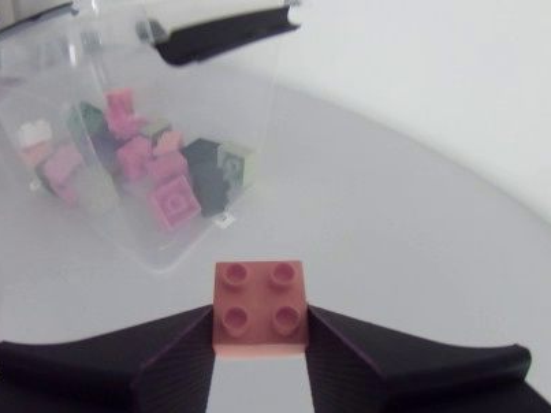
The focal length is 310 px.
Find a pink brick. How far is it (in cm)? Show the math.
Location: (260, 305)
Endpoints: (260, 261), (260, 356)
Size in pixels = 356 - 261 = 95 px
Physical size ≈ 3.4 cm
Depth = focal length · physical size / size in pixels = 310 · 3.4 / 95 = 11.1 cm
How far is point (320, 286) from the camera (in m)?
0.218
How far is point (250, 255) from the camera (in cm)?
23.5
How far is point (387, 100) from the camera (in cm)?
37.5
